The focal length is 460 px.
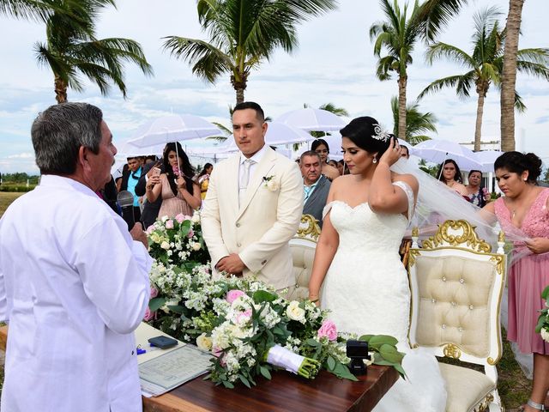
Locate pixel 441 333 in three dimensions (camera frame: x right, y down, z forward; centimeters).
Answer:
(118, 90, 327)

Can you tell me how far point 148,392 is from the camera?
5.67 feet

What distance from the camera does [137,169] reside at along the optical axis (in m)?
8.52

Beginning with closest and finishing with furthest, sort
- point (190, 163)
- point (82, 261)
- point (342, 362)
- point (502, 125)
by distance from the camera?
1. point (82, 261)
2. point (342, 362)
3. point (190, 163)
4. point (502, 125)

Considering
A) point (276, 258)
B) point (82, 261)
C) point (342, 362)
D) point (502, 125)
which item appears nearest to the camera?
point (82, 261)

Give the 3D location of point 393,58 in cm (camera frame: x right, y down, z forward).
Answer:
(622, -770, 2420)

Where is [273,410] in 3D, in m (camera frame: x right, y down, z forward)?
(0.00, 0.70, 1.59)

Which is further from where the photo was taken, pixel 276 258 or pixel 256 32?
pixel 256 32

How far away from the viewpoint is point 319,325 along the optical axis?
2062 millimetres

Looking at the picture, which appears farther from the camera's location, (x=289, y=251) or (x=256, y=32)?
(x=256, y=32)

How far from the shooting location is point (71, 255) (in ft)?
4.66

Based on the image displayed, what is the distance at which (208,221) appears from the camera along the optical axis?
3404mm

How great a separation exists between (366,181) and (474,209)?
132 centimetres

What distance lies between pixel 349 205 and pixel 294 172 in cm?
44

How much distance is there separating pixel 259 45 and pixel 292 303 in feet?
44.1

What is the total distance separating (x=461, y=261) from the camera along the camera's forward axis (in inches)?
128

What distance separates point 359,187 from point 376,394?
5.35 feet

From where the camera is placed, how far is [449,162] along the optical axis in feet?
25.6

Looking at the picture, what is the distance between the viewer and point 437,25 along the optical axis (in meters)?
19.4

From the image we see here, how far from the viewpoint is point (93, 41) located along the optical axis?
59.6 feet

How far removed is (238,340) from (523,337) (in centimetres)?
307

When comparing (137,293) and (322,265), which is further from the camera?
(322,265)

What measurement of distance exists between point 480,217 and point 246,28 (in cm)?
1185
